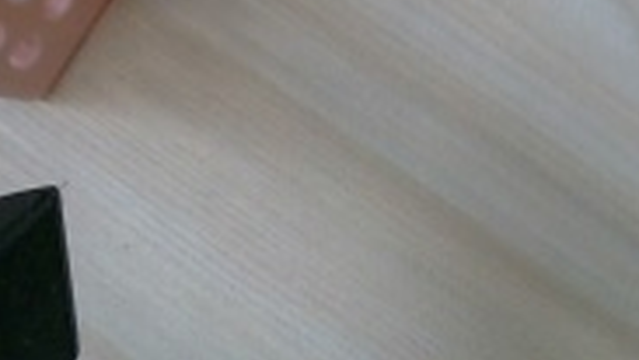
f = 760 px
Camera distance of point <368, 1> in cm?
19.4 cm
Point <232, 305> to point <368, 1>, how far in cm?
8.6 cm
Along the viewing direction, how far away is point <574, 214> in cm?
18.2 cm
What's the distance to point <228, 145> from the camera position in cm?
20.2 cm
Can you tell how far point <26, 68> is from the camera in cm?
19.6 cm
